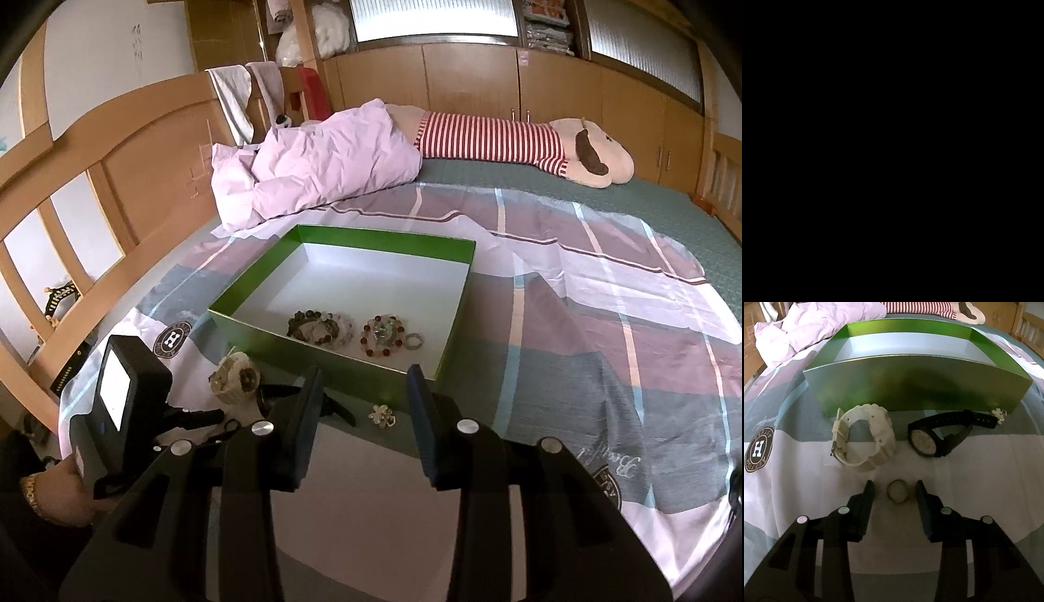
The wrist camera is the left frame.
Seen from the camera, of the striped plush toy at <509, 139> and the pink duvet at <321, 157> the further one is the striped plush toy.
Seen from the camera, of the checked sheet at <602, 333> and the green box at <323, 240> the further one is the green box.
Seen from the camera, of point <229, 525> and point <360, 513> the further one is point <360, 513>.
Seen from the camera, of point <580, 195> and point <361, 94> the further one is point <361, 94>.
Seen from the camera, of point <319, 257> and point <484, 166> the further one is point <484, 166>.
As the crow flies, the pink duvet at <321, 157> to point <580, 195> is 69.3 centimeters.
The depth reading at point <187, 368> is 32.3 centimeters.
